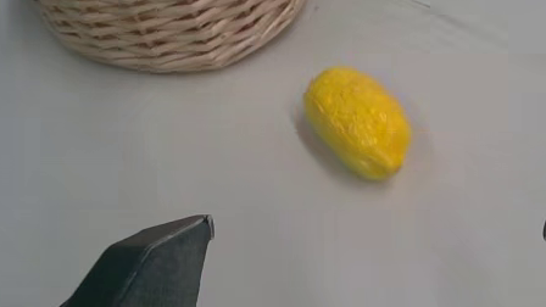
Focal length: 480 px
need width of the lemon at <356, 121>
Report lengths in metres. 0.046 metres.
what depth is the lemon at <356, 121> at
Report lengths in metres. 0.250 metres.
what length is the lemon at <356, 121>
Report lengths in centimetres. 7.1 centimetres.
